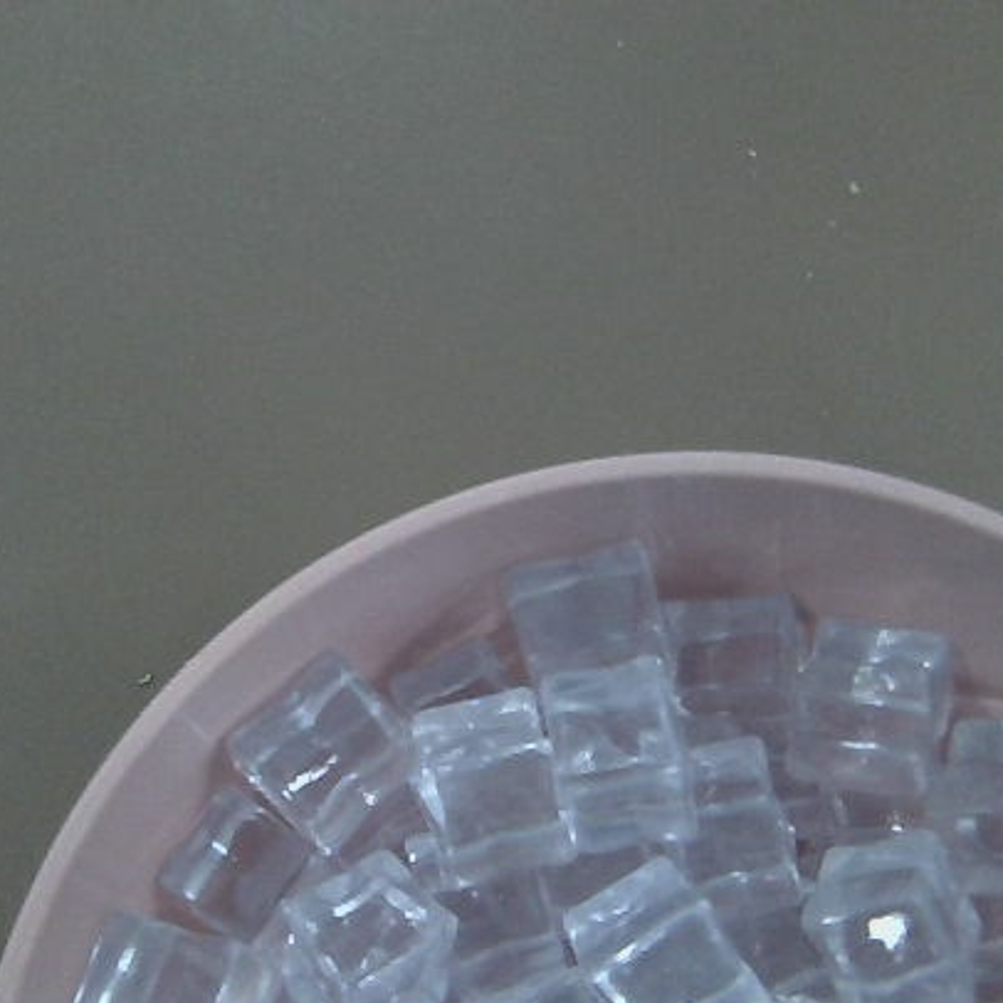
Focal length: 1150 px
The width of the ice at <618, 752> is 2.1 centimetres.
